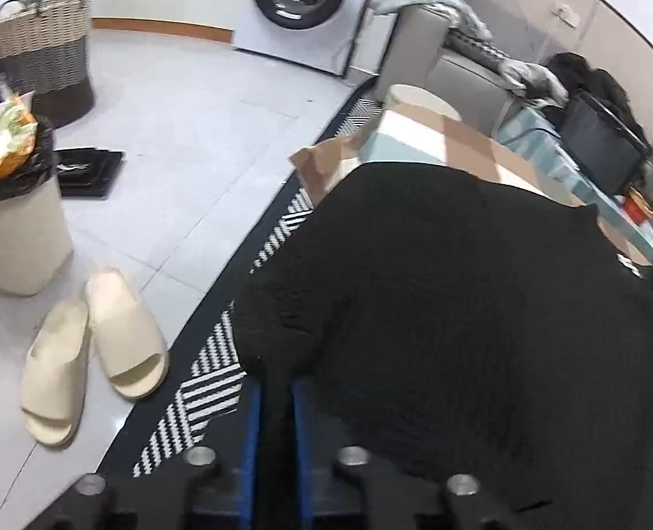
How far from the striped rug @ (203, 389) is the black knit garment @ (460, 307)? approx. 57.2 cm
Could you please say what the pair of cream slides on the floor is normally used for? They are normally worn on the feet for walking around.
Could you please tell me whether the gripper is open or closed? It looks nearly closed.
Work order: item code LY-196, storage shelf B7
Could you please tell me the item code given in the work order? LY-196
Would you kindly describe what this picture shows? A gripper is at a black knit garment above a black-and-white patterned rug, with cream slippers, a bin and a woven basket on the pale tiled floor to the left, and a grey seat and assorted items behind.
